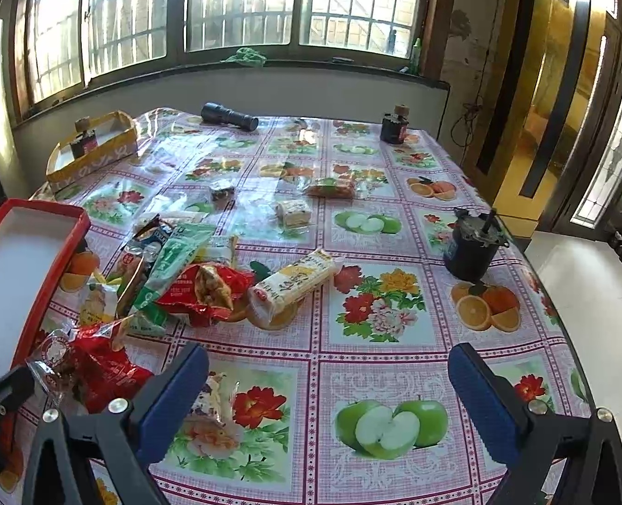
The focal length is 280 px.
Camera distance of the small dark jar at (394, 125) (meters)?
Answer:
0.557
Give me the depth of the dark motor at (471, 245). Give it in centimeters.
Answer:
25.9
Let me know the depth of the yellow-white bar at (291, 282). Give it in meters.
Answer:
0.252
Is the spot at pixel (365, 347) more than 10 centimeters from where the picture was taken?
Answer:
yes
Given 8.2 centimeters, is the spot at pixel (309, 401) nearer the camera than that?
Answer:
no
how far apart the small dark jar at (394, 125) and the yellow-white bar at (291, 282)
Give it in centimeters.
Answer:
47.3
